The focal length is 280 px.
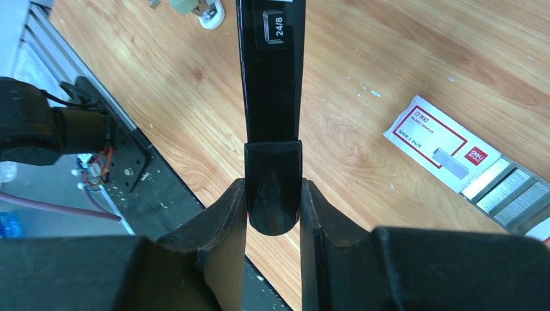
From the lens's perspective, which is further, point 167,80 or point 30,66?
point 30,66

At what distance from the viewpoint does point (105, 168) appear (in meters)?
0.401

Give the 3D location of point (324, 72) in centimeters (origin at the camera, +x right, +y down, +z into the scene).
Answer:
(4.7, -7.3, 25.1)

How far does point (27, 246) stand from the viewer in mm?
34

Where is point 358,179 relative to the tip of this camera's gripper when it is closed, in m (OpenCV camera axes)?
(0.082, 0.005, 0.093)

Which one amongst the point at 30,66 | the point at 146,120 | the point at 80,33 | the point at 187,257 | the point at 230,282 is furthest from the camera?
the point at 30,66

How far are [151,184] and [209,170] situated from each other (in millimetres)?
101

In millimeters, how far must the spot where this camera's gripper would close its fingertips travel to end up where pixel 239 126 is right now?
160

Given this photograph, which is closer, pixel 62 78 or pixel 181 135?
pixel 181 135

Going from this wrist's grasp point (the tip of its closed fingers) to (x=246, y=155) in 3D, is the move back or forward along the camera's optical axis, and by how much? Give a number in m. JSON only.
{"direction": "back", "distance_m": 0.019}

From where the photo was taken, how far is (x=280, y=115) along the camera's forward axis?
123mm

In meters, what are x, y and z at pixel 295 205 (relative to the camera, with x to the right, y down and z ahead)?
(0.012, 0.026, 0.138)

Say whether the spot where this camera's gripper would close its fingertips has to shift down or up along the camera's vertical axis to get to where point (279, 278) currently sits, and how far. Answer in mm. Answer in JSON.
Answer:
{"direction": "down", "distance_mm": 110}

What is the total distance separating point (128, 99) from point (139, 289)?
0.404 m

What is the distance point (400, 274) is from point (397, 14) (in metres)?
0.241

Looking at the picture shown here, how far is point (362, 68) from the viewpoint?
0.770 ft

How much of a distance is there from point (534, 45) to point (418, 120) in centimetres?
8.3

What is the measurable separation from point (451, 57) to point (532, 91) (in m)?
0.055

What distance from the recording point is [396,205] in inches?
9.01

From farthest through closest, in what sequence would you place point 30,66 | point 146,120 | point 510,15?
point 30,66 > point 146,120 > point 510,15

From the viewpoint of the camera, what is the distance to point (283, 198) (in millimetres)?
136

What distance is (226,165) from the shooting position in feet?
1.019

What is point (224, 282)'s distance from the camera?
3.06 inches

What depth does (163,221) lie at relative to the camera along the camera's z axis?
36.1 cm

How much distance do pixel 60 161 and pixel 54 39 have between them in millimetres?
208

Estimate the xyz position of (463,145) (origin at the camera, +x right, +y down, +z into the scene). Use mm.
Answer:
(135, -6, 194)

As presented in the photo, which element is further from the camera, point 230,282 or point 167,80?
point 167,80
